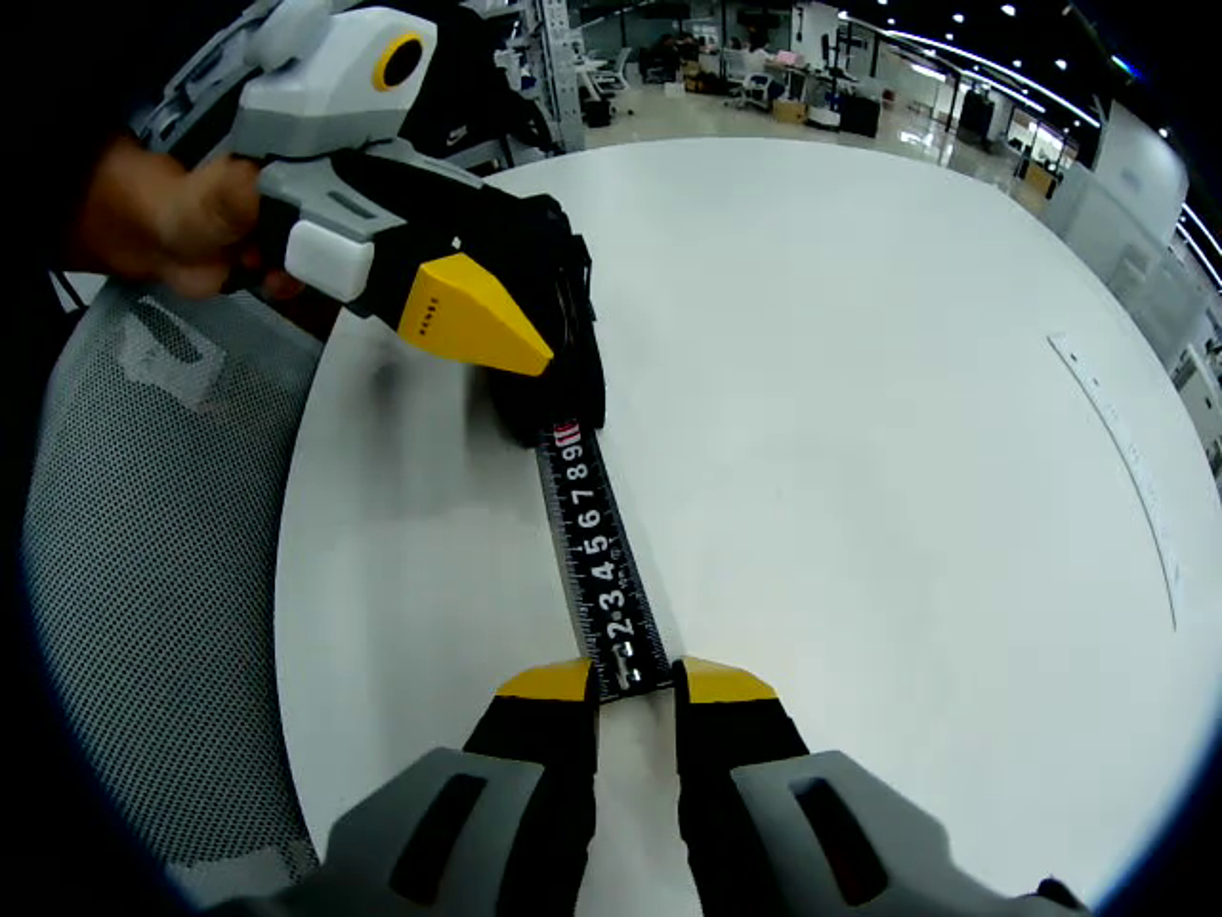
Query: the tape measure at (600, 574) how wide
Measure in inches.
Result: approximately 0.9 inches
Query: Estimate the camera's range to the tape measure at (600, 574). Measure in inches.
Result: approximately 5.1 inches
